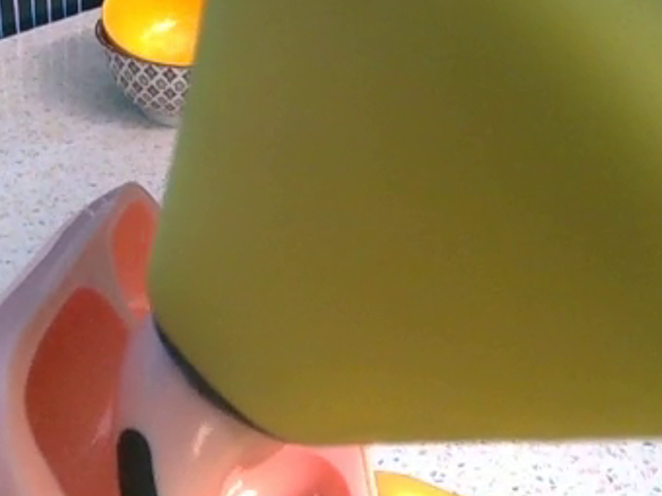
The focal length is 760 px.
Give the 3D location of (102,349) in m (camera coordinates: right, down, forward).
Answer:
(-0.021, 0.009, 0.067)

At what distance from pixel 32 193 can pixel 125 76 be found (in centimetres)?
10.6

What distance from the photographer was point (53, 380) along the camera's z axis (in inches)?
2.18

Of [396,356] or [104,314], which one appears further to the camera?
[104,314]

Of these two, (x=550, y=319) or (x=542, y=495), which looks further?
(x=542, y=495)

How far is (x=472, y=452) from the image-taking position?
0.357 meters

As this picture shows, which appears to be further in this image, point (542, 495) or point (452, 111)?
point (542, 495)

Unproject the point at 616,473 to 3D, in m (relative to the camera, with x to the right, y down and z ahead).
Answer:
(0.130, 0.104, 0.362)

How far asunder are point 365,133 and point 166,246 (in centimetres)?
1.9

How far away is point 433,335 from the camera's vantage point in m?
0.036

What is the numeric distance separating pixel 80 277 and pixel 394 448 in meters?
0.304

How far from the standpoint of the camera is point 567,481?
0.352m

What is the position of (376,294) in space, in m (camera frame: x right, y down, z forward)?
(0.002, 0.002, 0.036)

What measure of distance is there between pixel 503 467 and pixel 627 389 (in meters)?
0.341

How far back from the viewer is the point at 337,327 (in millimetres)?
39

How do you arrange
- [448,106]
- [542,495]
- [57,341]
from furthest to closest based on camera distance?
[542,495]
[57,341]
[448,106]

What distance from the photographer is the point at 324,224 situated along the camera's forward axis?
3.5cm

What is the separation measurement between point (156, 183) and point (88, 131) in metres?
0.078

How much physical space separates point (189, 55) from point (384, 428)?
53.8 cm

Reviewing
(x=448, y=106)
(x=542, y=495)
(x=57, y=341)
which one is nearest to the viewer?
(x=448, y=106)

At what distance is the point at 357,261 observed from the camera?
3.5cm

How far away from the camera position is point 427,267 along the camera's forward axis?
0.110ft

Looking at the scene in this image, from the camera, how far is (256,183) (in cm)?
3.6
